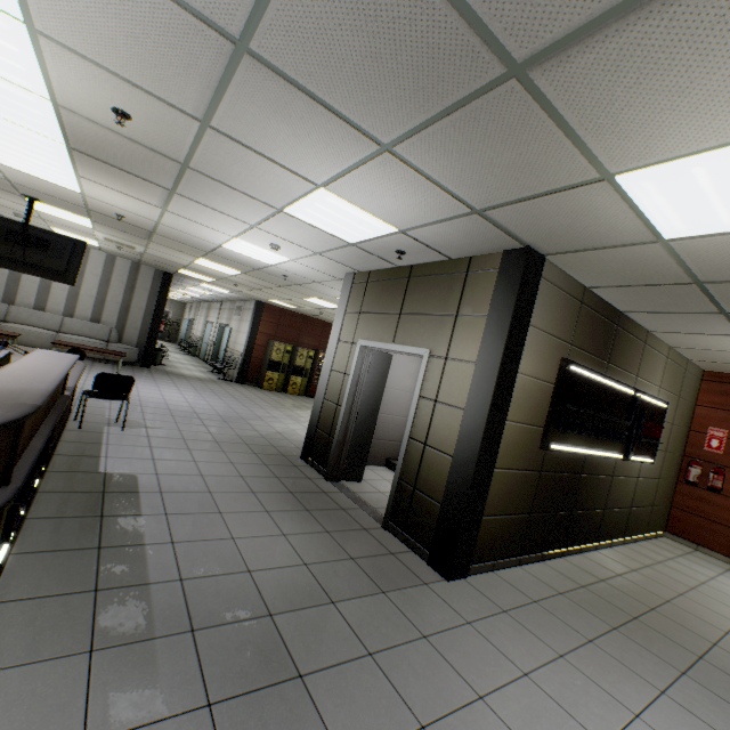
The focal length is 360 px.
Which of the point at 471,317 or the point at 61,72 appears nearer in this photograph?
the point at 61,72

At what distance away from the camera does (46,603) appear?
7.02 feet

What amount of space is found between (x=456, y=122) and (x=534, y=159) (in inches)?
21.7

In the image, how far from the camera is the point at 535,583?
387 cm

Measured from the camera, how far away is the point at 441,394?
4043 mm

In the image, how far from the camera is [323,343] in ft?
52.1

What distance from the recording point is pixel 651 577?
4816 mm

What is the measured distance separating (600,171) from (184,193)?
14.0 ft

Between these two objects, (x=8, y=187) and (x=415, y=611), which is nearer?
(x=415, y=611)

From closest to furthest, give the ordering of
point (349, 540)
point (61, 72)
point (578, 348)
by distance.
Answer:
1. point (61, 72)
2. point (349, 540)
3. point (578, 348)

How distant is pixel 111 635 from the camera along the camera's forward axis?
2.04 m

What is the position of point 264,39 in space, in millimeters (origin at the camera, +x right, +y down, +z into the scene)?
(-513, -1655, 1855)

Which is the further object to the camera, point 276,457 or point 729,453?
point 729,453

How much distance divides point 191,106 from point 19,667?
11.2 ft

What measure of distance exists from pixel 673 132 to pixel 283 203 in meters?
3.26

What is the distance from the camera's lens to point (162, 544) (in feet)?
9.73

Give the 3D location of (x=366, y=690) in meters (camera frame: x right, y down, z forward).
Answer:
(0.01, 1.86, 2.09)

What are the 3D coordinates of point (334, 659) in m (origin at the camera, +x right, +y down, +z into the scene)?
(-0.19, 1.82, 2.25)

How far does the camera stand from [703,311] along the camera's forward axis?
4062 millimetres

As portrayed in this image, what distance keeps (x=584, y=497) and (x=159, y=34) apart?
20.3 ft

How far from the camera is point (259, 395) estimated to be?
12.4 metres

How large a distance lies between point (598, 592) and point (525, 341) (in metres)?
2.91

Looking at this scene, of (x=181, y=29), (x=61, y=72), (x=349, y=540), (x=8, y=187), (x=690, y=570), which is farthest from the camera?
(x=8, y=187)
